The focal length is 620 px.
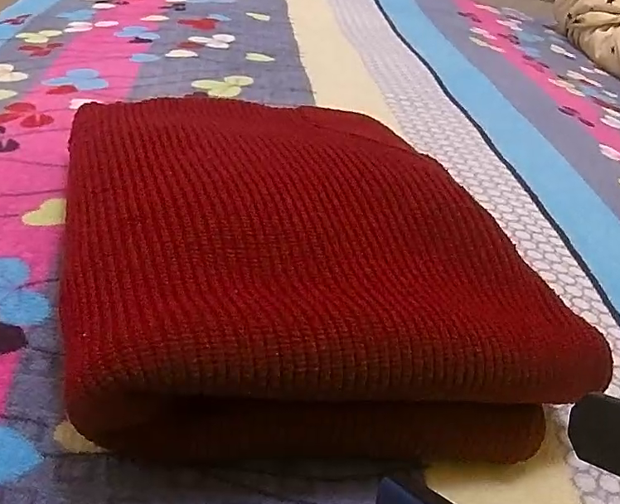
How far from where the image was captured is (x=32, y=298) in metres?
0.329

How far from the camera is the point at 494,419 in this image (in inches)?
10.76

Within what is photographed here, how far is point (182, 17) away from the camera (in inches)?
36.10

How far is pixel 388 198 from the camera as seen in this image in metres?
0.311

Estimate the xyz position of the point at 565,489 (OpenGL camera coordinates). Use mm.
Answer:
(137, -114, -282)

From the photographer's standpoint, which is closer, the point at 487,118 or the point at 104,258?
the point at 104,258

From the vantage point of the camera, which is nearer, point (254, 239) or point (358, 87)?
point (254, 239)

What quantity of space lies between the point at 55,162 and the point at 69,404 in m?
0.308

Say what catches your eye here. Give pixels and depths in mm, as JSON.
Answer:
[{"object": "dark red knitted garment", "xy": [282, 273], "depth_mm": 262}]

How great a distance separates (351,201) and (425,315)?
77 millimetres

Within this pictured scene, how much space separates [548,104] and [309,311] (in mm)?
772

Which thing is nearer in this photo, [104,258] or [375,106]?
[104,258]

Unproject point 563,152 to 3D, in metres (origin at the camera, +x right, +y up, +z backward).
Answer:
(0.309, 0.125, -0.700)

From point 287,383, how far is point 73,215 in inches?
5.98

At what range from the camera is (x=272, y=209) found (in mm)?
292

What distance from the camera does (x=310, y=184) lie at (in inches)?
12.29

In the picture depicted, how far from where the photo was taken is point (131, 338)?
218 mm

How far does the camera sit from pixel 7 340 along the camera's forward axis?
0.296m
